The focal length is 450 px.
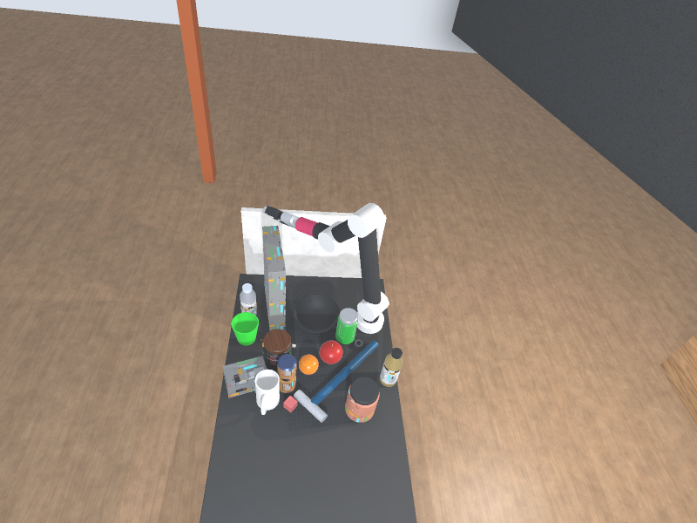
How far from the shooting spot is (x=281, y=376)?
1.238 m

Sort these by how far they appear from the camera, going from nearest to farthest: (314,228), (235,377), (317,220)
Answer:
(235,377), (314,228), (317,220)

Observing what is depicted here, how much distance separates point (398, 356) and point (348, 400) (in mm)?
185

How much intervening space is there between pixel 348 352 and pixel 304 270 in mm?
565

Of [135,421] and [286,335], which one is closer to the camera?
[286,335]

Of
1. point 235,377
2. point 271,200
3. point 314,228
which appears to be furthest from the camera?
point 271,200

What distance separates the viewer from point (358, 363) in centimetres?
137.7

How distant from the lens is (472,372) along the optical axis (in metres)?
2.180

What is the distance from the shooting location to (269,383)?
1.280 meters

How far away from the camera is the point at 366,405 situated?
119.6 centimetres

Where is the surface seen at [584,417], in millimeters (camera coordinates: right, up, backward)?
(1100, -726, -2078)

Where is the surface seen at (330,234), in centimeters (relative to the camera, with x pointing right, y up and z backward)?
(-5.5, 8.5, -137.3)

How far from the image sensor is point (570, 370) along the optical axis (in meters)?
2.250

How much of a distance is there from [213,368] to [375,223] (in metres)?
1.221

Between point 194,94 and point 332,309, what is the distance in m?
1.733

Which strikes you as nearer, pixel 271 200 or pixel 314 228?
pixel 314 228

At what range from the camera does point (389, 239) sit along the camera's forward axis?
279.1 cm

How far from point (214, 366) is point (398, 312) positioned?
971 mm

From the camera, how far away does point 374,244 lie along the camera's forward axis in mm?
1283

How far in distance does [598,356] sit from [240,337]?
6.297 ft

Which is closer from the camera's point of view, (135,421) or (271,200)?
(135,421)

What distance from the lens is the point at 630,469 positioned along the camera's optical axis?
1.928m

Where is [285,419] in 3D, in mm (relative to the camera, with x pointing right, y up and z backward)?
(-177, -443, -1249)
